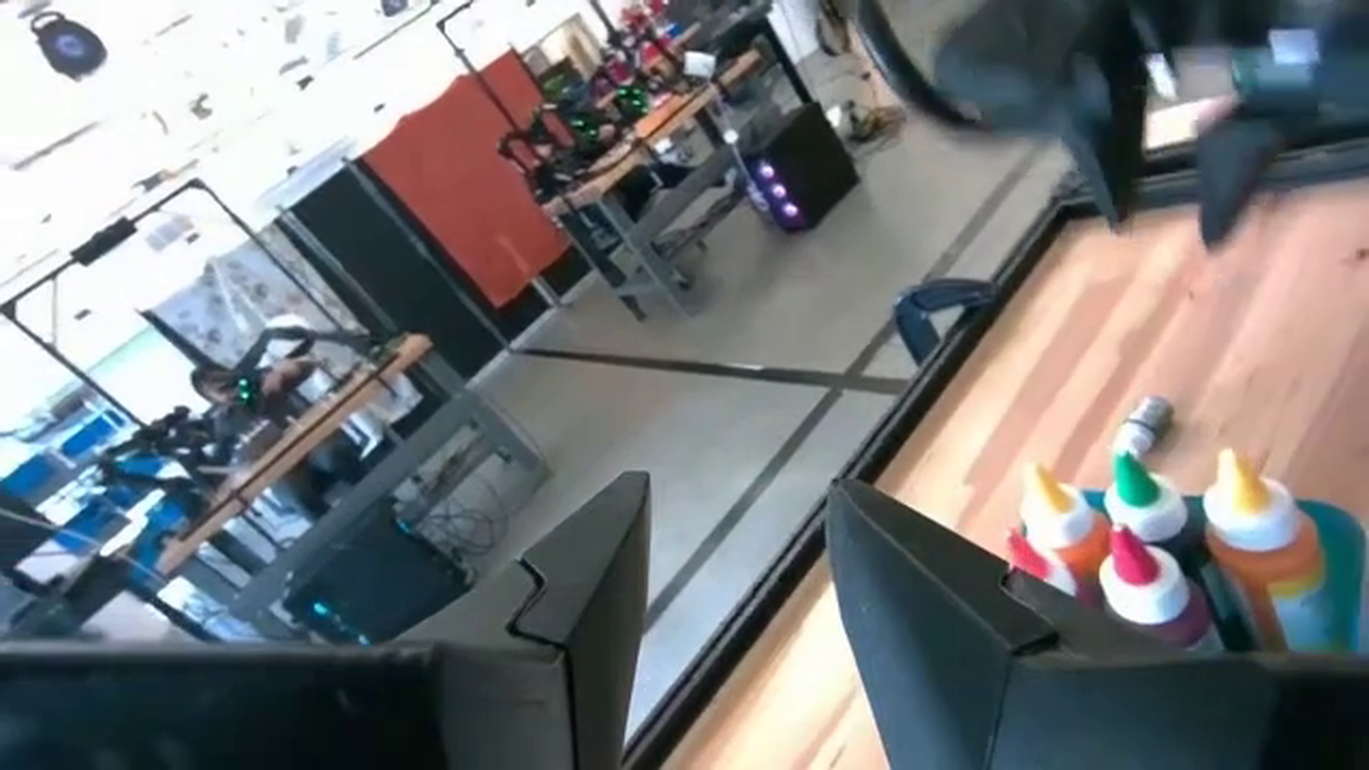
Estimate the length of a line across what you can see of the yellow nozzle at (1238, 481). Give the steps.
Actual span: about 2.4 cm
Opposite edges: (1220, 459), (1262, 510)
Span in the image = sqrt((1262 - 1220)^2 + (510 - 459)^2) = 66 px
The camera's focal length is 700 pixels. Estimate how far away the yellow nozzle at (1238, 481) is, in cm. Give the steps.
Depth = focal length * actual span / span in the image = 700 * 2.4 / 66 = 25.5 cm
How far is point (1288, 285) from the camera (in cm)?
44.9
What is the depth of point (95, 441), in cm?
312.7
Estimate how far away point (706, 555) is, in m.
2.061
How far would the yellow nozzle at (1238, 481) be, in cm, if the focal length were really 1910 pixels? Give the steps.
Depth = focal length * actual span / span in the image = 1910 * 2.4 / 66 = 69.5 cm
